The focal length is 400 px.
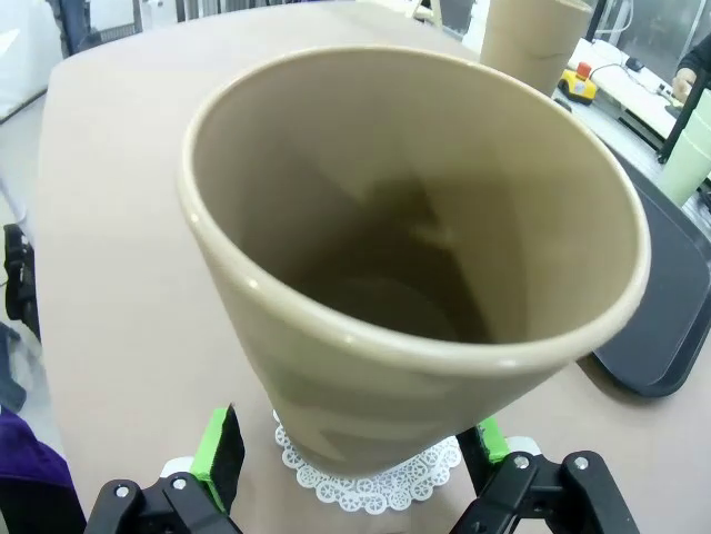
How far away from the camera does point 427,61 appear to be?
89 mm

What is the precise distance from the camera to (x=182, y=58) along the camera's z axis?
0.422 m

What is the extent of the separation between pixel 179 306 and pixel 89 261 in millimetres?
80

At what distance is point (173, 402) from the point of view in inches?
7.20

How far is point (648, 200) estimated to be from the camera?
345mm

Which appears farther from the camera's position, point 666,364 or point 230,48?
point 230,48

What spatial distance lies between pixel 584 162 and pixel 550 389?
17.3 cm

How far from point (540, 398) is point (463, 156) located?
0.546 ft

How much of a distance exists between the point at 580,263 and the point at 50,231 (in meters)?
0.319

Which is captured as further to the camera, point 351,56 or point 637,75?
point 637,75

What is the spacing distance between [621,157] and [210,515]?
480 mm

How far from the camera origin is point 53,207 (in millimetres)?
253

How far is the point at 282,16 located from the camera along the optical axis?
54.4 centimetres

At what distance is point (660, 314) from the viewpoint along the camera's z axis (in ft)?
0.826

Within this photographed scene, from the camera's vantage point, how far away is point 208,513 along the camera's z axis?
0.255ft

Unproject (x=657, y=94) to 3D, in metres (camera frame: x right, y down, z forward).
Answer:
(0.906, -0.529, 0.865)

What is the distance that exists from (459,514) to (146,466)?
153 millimetres

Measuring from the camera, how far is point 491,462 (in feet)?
0.320

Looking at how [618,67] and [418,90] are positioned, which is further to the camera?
[618,67]

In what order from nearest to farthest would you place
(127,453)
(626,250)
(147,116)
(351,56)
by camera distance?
(626,250) → (351,56) → (127,453) → (147,116)

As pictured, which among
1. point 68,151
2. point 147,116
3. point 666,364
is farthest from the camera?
point 147,116

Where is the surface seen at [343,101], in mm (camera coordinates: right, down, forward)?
(-2, -41, 92)

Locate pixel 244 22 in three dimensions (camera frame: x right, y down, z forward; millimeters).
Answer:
(-165, -378, 515)
